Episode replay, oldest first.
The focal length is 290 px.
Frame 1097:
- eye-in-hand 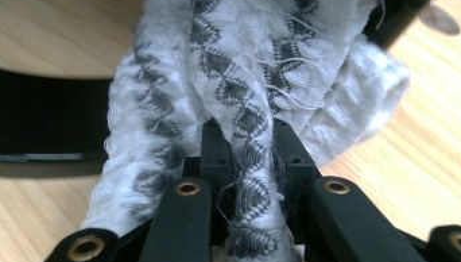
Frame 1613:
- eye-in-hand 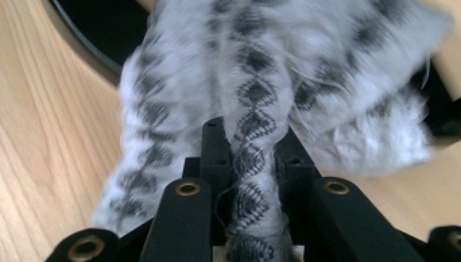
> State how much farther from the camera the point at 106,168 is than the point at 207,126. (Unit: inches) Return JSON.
{"result_in": 1.0}
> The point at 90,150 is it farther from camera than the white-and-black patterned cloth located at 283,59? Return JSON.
{"result": true}
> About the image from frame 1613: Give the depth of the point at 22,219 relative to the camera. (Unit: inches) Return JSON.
{"result_in": 3.9}
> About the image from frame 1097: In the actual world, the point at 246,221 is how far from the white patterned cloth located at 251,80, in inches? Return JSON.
{"result_in": 1.5}
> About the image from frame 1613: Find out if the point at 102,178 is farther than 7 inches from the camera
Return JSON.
{"result": false}
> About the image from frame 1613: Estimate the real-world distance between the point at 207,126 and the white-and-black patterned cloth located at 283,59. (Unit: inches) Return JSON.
{"result_in": 1.2}
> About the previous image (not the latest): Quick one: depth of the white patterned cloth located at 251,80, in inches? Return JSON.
{"result_in": 3.2}
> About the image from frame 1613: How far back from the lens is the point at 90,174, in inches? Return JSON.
{"result_in": 4.4}
